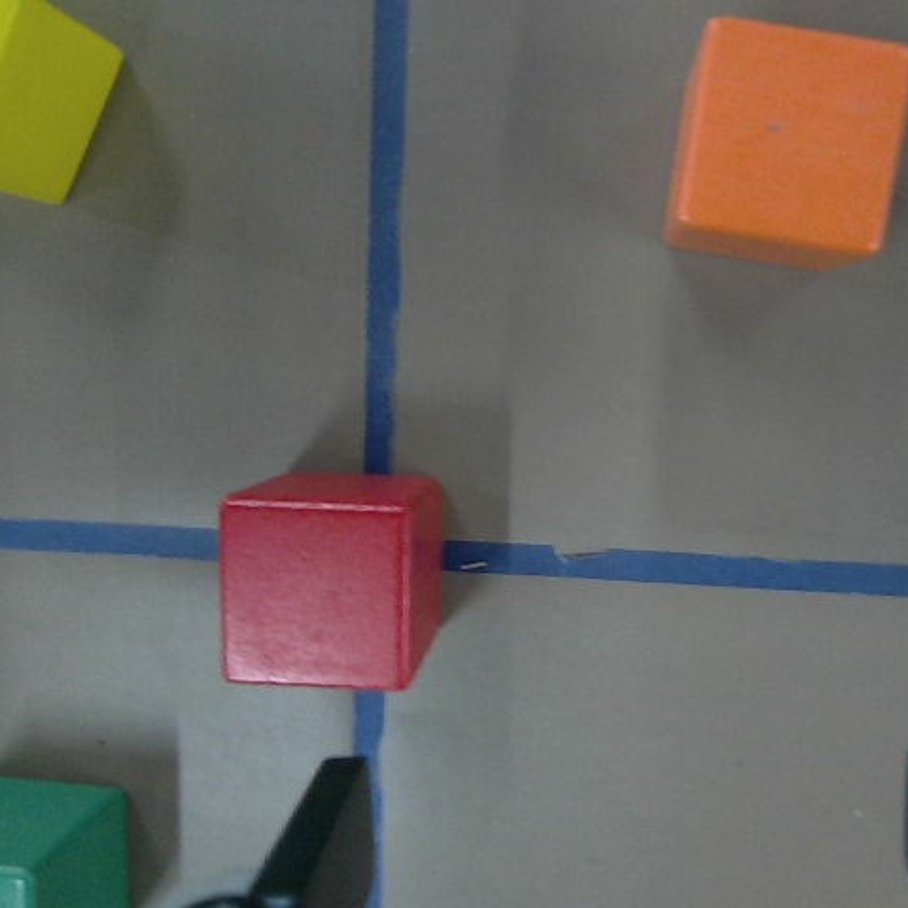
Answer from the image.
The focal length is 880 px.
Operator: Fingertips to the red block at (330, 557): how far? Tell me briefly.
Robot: The gap from the gripper tips to the red block at (330, 557) is around 10.0 cm.
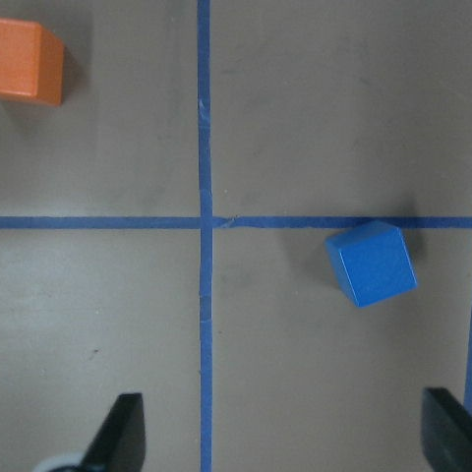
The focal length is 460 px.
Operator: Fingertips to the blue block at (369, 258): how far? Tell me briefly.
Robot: The gap from the gripper tips to the blue block at (369, 258) is around 20.1 cm.
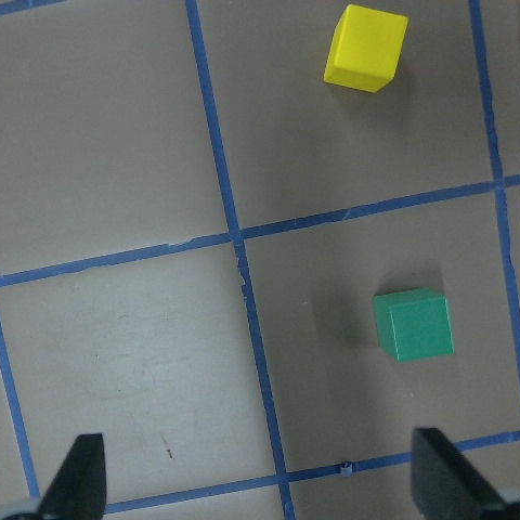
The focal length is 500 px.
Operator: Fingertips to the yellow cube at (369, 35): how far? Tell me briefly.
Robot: The gap from the gripper tips to the yellow cube at (369, 35) is around 34.8 cm.
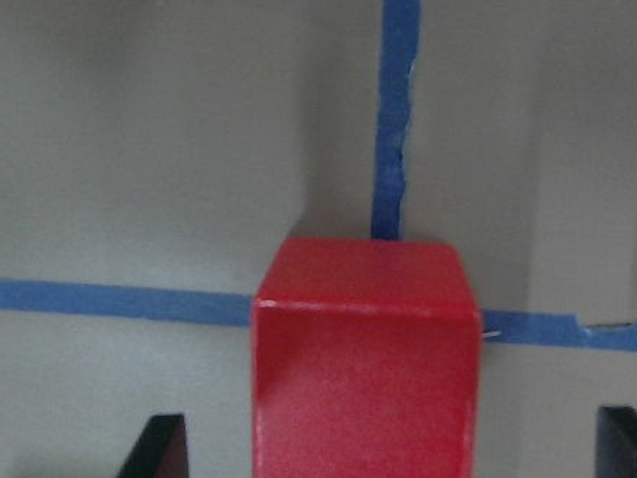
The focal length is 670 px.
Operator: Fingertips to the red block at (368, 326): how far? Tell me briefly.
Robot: The gap from the gripper tips to the red block at (368, 326) is around 3.0 cm.
